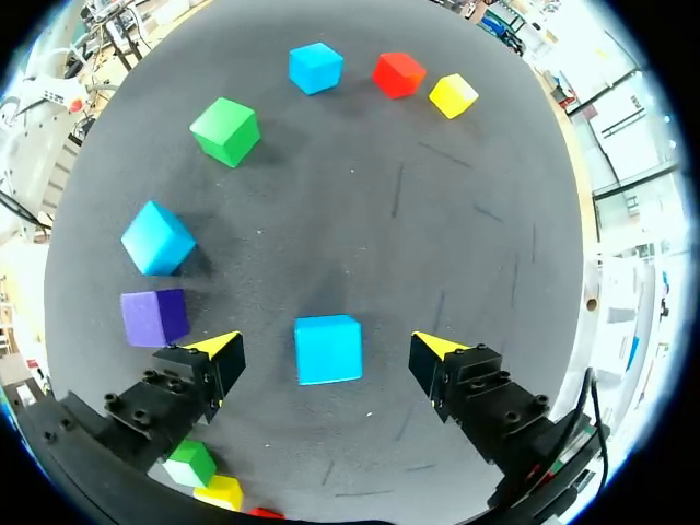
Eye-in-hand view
Euclidean the spot at pixel (188, 351)–the blue cube at (329, 349) (inches)	2.4
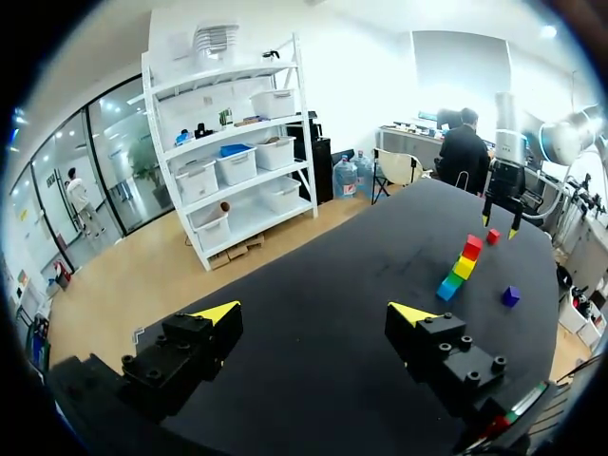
Euclidean the spot at pixel (322, 126)–the spot at pixel (280, 211) (inches)	45.4
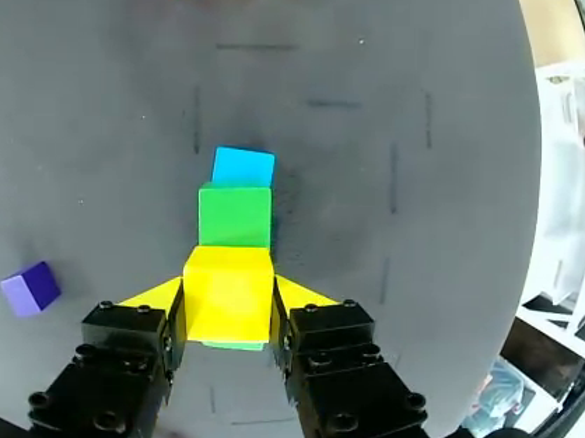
Euclidean the yellow cube at (228, 294)–the blue cube at (245, 168) (inches)	2.8
